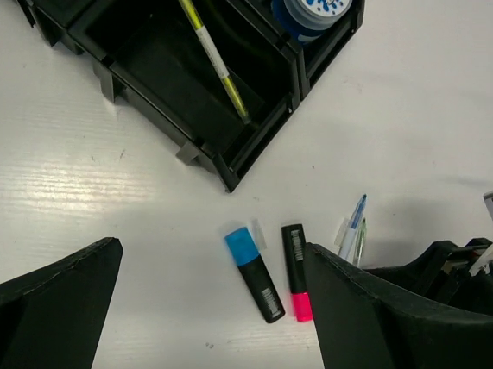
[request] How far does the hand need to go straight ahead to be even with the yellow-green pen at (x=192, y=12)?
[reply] Something like 0.240m.
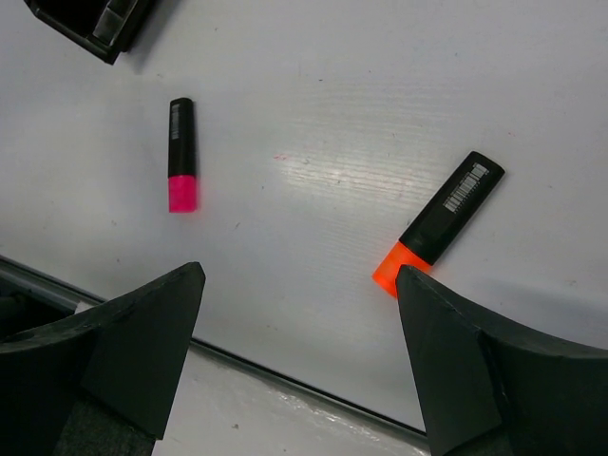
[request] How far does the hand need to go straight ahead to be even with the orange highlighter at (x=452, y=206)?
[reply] Something like 0.076m.
